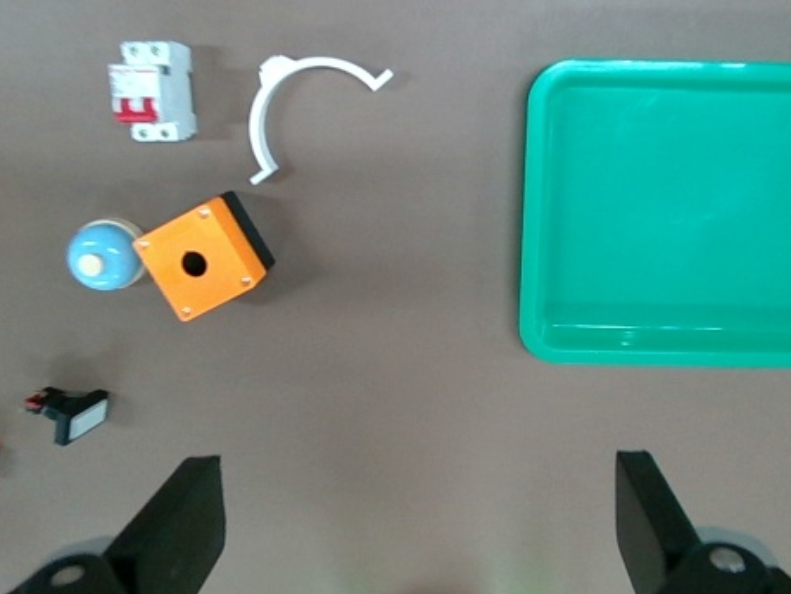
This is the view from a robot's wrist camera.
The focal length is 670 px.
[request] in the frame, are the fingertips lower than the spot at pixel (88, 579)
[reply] No.
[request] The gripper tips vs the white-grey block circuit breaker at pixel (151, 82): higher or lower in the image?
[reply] The gripper tips are lower in the image.
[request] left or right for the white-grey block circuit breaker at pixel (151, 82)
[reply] My answer: left.
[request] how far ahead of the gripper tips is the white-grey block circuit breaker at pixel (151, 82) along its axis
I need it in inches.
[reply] Approximately 14.2in.
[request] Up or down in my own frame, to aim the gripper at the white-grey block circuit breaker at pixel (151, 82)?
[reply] It's up.
